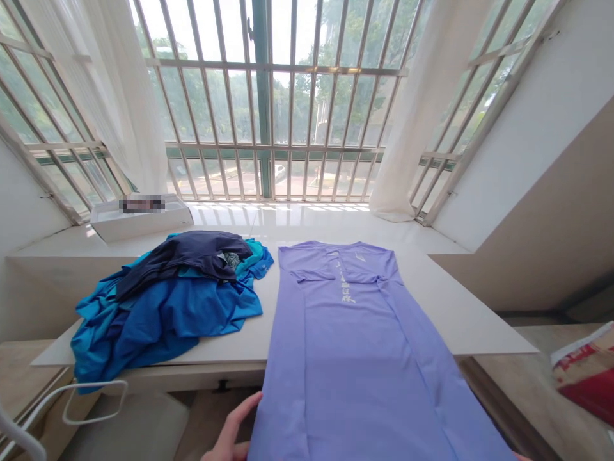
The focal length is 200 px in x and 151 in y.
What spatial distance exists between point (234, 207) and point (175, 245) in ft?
3.061

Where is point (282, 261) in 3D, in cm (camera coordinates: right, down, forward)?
(-7.7, 12.7, 60.4)

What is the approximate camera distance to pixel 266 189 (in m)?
1.314

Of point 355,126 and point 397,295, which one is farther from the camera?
point 355,126

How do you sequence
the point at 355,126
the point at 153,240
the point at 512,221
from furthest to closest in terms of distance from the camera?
the point at 355,126 → the point at 153,240 → the point at 512,221

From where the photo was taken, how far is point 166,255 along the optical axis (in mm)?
441

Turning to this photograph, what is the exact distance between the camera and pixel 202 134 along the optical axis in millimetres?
1006

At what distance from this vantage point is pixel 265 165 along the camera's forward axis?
3.924 feet

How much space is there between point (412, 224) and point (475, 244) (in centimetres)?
33.3

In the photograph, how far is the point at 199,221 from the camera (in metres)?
1.452

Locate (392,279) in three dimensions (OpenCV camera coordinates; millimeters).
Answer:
(230, 177, 558)

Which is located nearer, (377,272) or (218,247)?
(218,247)

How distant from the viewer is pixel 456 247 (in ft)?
2.997

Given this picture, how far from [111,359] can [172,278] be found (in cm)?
18.2

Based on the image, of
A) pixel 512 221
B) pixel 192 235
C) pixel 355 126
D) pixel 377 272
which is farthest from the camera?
pixel 355 126

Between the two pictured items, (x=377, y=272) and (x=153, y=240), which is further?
(x=153, y=240)

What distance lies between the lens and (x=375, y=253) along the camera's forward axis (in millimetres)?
681

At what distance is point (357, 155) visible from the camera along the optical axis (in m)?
1.197

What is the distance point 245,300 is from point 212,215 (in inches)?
44.85

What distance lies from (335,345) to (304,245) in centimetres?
39.5

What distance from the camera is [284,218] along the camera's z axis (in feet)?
4.640

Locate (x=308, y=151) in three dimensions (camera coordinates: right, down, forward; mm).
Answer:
(4, -603, 1138)

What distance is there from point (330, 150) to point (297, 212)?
0.541m
